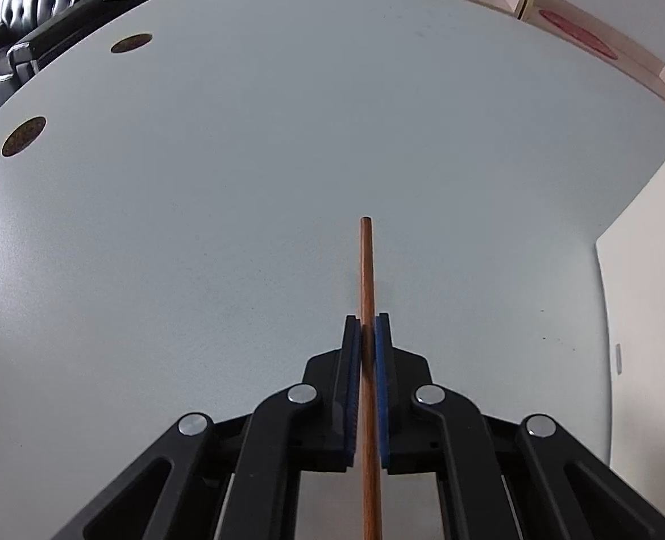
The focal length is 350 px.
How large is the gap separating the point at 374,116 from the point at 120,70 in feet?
0.898

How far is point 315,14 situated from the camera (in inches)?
14.78

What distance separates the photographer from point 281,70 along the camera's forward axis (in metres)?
0.280

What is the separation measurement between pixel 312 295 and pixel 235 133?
0.444 ft

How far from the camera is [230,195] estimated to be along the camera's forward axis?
0.648ft

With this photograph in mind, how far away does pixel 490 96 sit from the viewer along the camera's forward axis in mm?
300

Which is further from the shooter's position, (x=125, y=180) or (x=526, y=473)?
(x=125, y=180)

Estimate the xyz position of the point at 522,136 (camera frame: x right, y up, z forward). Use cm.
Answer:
(17.0, 12.0, 26.7)

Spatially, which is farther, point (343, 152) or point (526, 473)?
point (343, 152)

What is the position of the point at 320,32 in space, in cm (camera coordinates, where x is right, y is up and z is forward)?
(-2.1, 27.3, 34.0)

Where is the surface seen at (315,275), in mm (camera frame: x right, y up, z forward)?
(-8, -3, 175)

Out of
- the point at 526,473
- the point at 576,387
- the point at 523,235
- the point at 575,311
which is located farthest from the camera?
the point at 523,235

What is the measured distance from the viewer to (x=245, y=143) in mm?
222

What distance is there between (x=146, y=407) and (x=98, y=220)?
0.118 m

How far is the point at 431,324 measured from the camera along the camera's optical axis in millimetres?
167

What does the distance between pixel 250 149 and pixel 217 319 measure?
4.66 inches

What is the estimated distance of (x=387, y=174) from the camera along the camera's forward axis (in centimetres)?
21.8

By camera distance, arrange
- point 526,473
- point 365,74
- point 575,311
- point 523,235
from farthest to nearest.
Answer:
1. point 365,74
2. point 523,235
3. point 575,311
4. point 526,473

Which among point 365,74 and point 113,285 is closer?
point 113,285

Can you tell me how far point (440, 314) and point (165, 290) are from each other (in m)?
0.139

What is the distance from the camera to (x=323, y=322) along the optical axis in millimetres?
163

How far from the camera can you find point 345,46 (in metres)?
0.321

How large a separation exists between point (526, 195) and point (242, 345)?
8.43 inches
